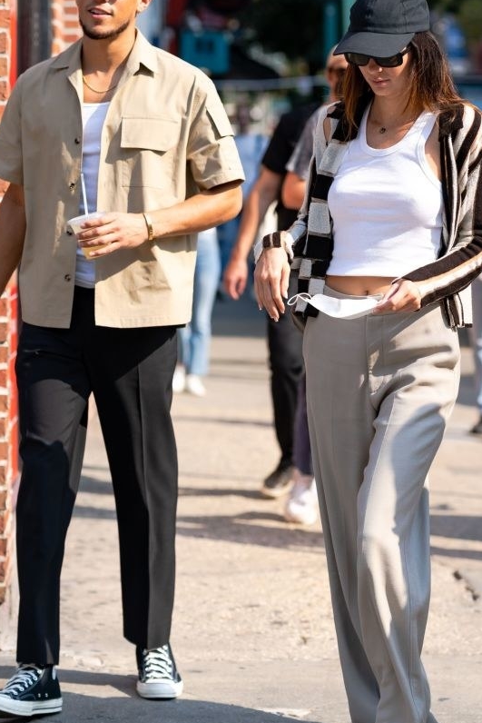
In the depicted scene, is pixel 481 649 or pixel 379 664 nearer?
pixel 379 664

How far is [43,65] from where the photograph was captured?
25.3ft

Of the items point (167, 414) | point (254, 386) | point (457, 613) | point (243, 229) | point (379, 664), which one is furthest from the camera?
point (254, 386)

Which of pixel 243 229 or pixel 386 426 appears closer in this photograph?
pixel 386 426

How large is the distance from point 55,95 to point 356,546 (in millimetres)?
1694

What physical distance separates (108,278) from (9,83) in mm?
1201

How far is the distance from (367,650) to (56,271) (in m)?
1.62

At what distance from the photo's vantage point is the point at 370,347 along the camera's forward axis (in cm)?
668

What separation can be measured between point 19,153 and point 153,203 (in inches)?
17.1

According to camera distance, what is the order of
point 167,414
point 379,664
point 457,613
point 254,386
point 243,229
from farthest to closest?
1. point 254,386
2. point 243,229
3. point 457,613
4. point 167,414
5. point 379,664

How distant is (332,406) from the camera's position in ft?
22.3

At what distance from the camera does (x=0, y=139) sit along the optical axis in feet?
25.2

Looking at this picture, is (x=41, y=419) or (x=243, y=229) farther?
(x=243, y=229)

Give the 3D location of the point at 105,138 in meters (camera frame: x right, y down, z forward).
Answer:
(-0.39, -0.64, 7.50)

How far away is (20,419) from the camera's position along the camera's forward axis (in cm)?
772

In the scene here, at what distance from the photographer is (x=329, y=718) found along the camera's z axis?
7.67 meters

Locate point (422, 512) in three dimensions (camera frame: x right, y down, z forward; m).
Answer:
(0.47, 0.39, 6.76)

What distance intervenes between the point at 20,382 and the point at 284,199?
4227 mm

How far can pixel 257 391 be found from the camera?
1931cm

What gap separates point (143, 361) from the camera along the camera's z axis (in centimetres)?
773

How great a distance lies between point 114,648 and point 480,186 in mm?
2787

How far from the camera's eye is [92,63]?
768 centimetres

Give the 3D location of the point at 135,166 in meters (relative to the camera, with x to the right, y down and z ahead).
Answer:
(-0.31, -0.56, 7.56)
